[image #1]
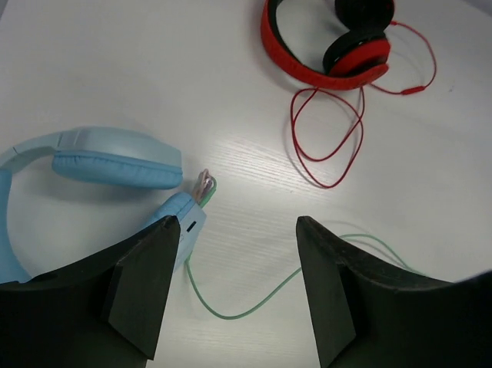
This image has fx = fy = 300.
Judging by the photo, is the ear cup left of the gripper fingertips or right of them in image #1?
right
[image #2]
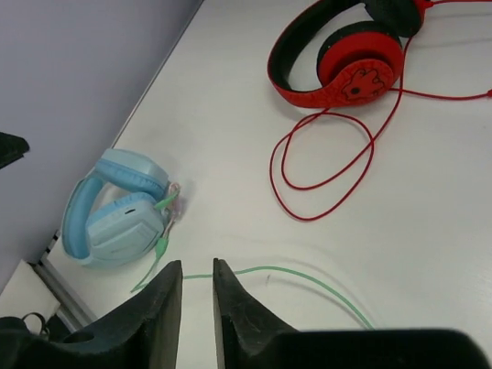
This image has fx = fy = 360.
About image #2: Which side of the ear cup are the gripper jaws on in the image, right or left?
left
